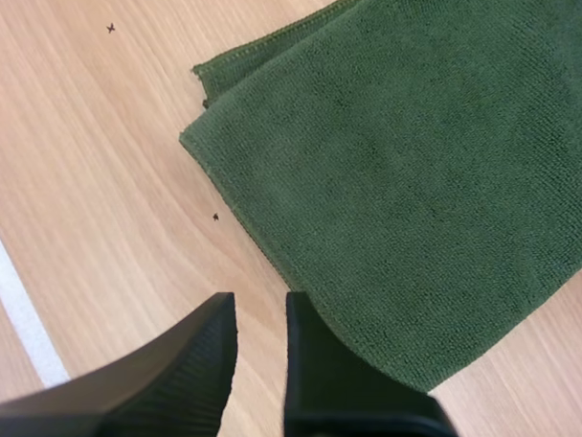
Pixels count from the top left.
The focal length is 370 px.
Tell me the distance from the viewpoint to the spot at pixel [501, 243]. (in mm) 189 mm
Say the depth of the spot at pixel [256, 23]. (in mm) 212 mm
How far from the spot at pixel [283, 81] is the spot at pixel [233, 219]? (in mm) 77 mm
